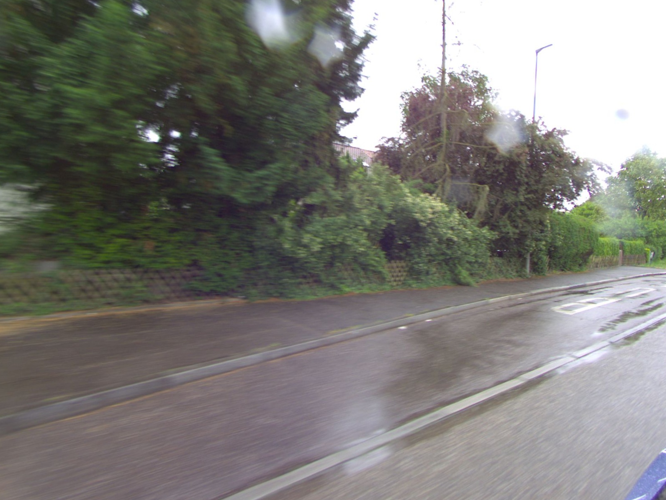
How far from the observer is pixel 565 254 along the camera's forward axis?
699 inches

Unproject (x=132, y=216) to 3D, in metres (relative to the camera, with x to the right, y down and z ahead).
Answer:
(-3.43, -0.54, 7.19)

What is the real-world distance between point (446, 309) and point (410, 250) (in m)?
3.02

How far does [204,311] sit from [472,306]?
5524mm

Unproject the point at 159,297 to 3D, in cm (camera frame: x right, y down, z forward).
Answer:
(-295, 77, 713)

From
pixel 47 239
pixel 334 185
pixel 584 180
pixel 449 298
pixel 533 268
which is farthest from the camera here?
pixel 533 268

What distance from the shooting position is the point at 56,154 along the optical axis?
5.43 meters

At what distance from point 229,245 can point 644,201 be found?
46.9 m

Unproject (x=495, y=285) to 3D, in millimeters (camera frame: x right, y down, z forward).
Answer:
(4705, 985, 11971)

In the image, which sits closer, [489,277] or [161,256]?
[161,256]

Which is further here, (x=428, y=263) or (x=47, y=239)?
(x=428, y=263)

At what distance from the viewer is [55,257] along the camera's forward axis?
655 cm

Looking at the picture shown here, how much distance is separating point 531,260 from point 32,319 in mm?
15484

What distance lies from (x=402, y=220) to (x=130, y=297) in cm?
677

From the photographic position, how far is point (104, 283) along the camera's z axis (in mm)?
6622

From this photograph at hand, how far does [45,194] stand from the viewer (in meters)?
6.41

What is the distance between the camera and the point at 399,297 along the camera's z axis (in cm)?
902

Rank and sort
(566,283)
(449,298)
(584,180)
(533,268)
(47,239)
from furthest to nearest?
1. (533,268)
2. (566,283)
3. (584,180)
4. (449,298)
5. (47,239)

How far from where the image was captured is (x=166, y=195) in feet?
24.3

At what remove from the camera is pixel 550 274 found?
1636 centimetres

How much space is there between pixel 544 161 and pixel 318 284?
10.6 metres

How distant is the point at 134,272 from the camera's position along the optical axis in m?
7.04

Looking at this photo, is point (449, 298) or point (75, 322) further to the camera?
point (449, 298)
